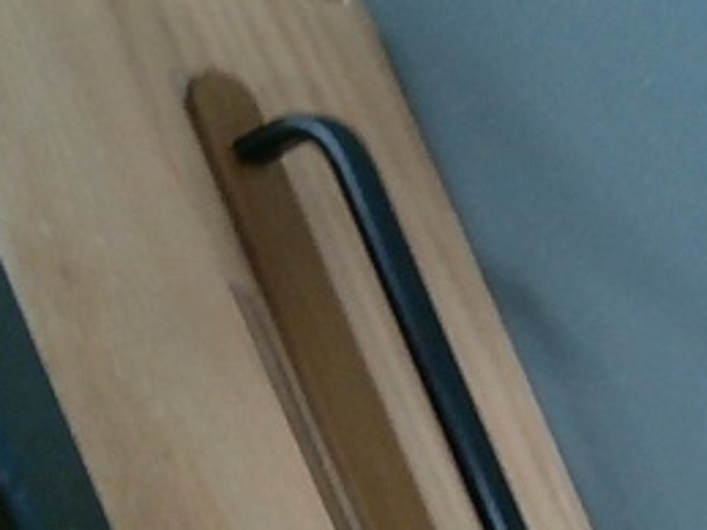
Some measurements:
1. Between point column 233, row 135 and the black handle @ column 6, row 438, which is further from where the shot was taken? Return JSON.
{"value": "point column 233, row 135"}
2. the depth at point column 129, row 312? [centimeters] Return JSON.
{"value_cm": 23.8}
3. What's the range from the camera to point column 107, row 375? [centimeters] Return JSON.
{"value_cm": 22.4}
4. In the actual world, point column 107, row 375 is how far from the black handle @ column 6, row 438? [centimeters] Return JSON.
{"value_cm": 7.3}
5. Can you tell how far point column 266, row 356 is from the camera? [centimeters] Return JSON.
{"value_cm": 27.0}
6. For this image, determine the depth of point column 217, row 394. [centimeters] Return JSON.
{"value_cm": 24.9}
